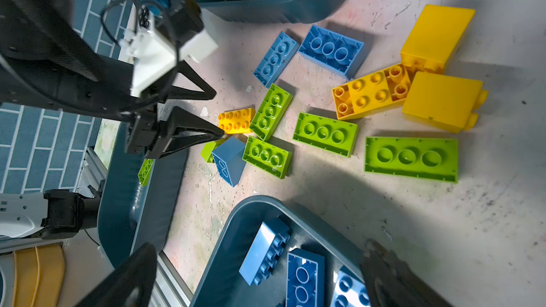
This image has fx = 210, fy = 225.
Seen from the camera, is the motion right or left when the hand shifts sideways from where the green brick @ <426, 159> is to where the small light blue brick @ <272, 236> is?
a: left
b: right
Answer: a
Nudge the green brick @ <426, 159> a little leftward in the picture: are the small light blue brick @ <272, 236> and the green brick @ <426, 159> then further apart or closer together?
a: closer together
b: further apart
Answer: a
